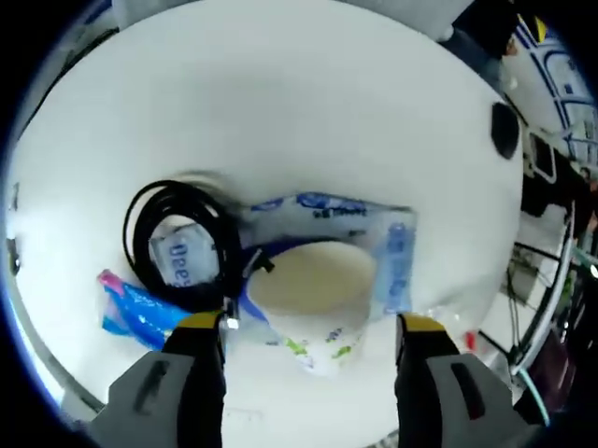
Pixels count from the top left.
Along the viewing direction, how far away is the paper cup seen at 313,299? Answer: about 93 mm
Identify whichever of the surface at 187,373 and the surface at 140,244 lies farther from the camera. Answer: the surface at 140,244
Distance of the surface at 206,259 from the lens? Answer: about 135 mm
